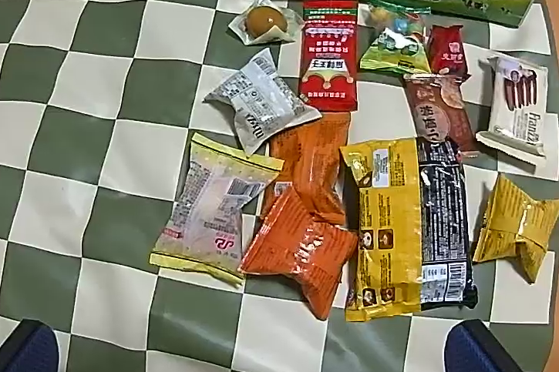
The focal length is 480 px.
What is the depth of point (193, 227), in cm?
37.2
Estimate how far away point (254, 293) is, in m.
0.370
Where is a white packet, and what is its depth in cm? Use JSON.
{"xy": [265, 105], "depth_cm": 39.5}
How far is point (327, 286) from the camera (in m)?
0.358
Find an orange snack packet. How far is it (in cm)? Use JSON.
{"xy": [294, 244], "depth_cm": 36.7}
